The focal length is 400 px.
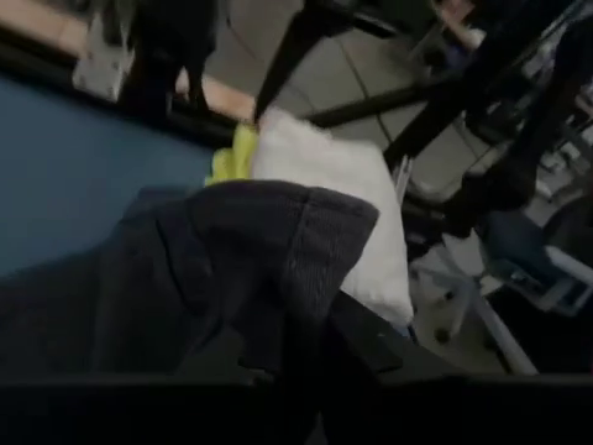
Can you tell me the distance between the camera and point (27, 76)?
0.43m

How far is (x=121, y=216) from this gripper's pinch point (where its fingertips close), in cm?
33.1

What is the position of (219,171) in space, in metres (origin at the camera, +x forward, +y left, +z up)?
(0.507, 0.100, 0.066)

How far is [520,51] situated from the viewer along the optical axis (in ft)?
1.73

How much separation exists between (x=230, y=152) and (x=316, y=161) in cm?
12.7

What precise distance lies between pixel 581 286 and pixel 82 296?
204.6cm

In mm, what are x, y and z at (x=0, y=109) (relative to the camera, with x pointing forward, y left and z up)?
(385, 303, 116)

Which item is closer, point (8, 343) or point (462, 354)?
point (8, 343)

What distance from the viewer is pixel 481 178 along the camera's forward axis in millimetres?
739

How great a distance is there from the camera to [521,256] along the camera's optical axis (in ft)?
5.98

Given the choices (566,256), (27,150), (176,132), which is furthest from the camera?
(566,256)

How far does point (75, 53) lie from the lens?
1.569ft

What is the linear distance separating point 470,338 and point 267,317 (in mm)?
2330

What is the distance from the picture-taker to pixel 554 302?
186.4 centimetres

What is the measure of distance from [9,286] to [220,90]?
466mm

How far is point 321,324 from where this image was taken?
0.09 m

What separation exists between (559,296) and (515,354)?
0.50 metres

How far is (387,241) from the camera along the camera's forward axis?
0.45 metres

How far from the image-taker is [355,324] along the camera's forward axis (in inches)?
3.03

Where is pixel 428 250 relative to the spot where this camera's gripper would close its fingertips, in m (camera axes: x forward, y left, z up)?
(0.682, -0.250, -0.034)

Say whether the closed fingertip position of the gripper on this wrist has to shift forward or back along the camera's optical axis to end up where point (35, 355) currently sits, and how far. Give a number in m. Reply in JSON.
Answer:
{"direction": "forward", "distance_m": 0.155}

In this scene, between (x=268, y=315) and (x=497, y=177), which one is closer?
(x=268, y=315)

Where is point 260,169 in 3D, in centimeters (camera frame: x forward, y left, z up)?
(44.8, 4.2, 5.9)

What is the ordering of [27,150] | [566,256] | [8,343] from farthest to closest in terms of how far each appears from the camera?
[566,256] > [27,150] > [8,343]

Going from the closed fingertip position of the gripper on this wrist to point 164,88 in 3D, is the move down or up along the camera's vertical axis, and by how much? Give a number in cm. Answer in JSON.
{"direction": "up", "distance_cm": 18.3}

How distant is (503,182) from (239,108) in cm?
46.9

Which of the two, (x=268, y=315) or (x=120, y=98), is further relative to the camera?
(x=120, y=98)
